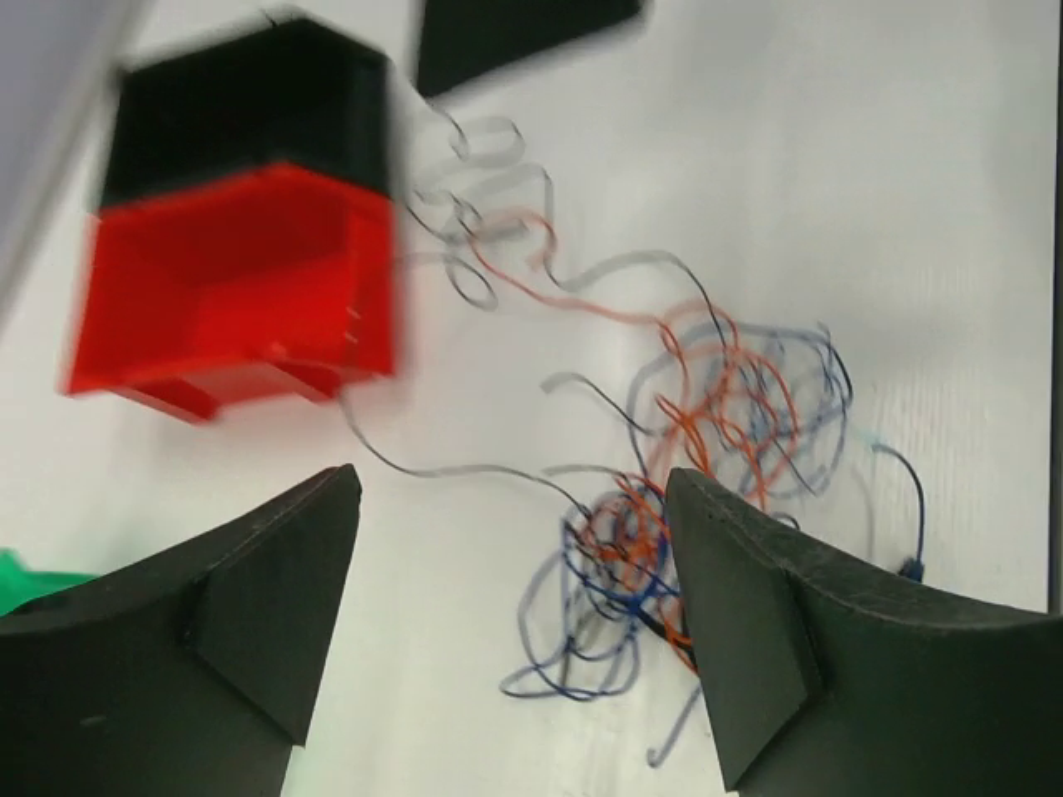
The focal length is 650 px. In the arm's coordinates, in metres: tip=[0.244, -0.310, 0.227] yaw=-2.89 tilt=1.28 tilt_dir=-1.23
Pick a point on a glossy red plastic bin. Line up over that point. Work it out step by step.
Glossy red plastic bin: pixel (244, 286)
Spot straight below the gripper: (638, 578)
Offset right in the picture ≈ -0.257 m
Offset up in the picture ≈ 0.206 m
Picture right, in the arm's axes = (cos(yaw), sin(yaw)) = (cos(-2.89), sin(-2.89)) = (-0.969, -0.249)
Picture up, in the arm's axes = (-sin(yaw), cos(yaw)) = (0.249, -0.969)
Move = offset right × picture right + offset up × picture up = -0.257 × (-0.969, -0.249) + 0.206 × (0.249, -0.969) = (0.300, -0.136) m
Target = tip + move = (0.244, -0.310) + (0.300, -0.136) = (0.544, -0.446) m
Distance to move = √(0.300² + (-0.136)²) = 0.329 m
Lined up to begin with (within 0.02 m)? 0.329 ≥ 0.02, so no
